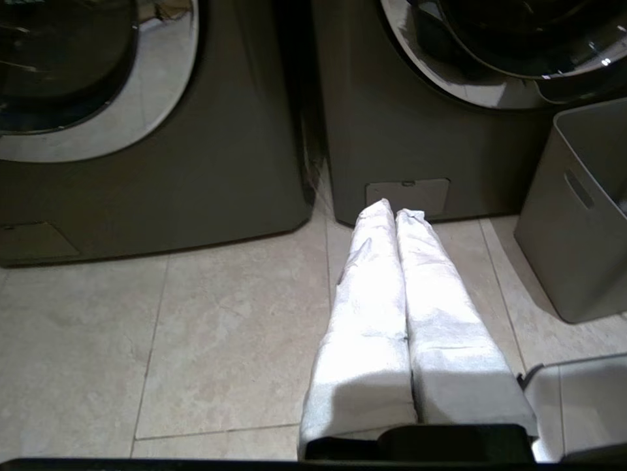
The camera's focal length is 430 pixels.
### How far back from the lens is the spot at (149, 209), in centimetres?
83.2 cm

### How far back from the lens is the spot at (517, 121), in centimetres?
69.0 cm

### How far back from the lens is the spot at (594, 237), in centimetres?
59.9 cm

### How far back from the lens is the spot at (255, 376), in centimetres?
78.3 cm

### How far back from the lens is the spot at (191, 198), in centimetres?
82.0 cm

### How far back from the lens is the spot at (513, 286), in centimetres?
81.9 cm

